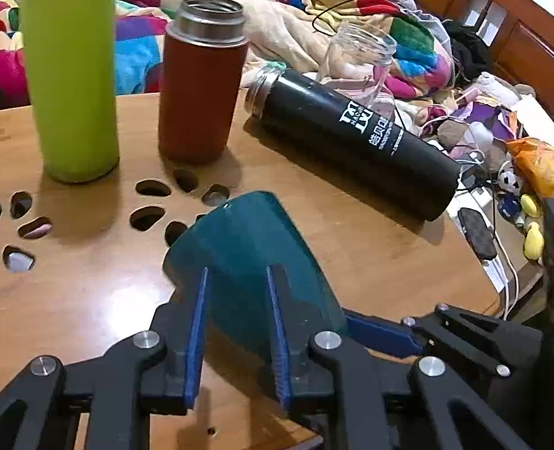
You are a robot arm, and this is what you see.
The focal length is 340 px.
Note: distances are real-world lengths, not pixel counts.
dist pixel (474, 219) to pixel (217, 343) - 539 millimeters
pixel (87, 347) depth from viewpoint - 165 millimeters
pixel (312, 381) distance to camera - 74 millimeters
pixel (421, 301)–pixel (312, 381) distance - 215 millimeters
pixel (105, 104) depth estimate - 200 millimeters
pixel (421, 301) depth estimate - 258 millimeters
more remote of pixel (474, 219) and pixel (217, 343) - Pixel (474, 219)
